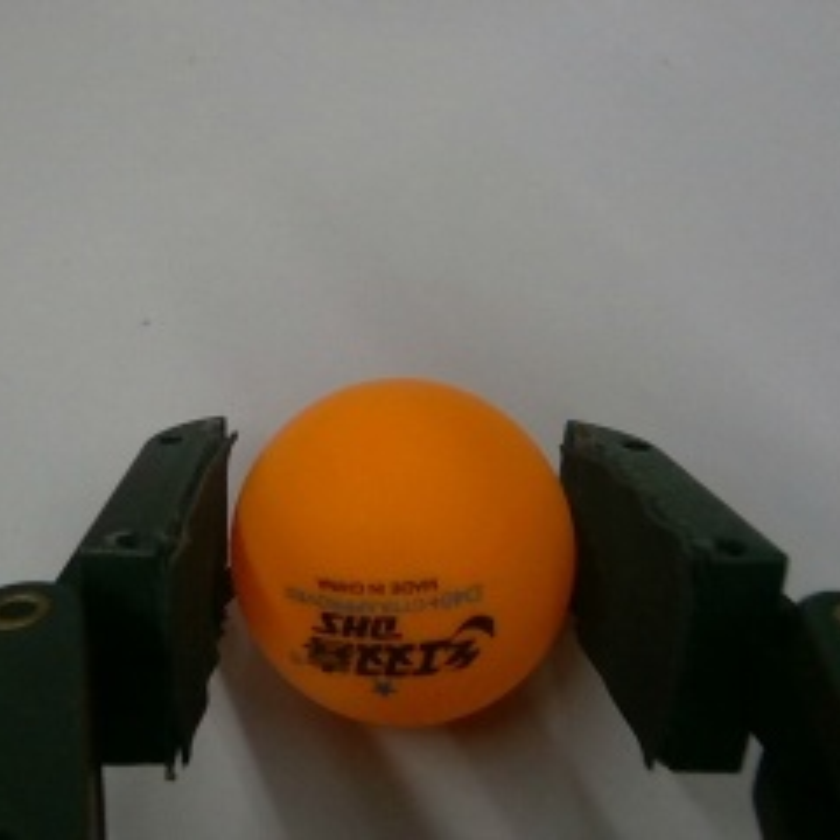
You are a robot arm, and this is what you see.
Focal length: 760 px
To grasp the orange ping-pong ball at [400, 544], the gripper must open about 3 cm.
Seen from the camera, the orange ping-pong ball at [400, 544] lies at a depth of 6 cm.
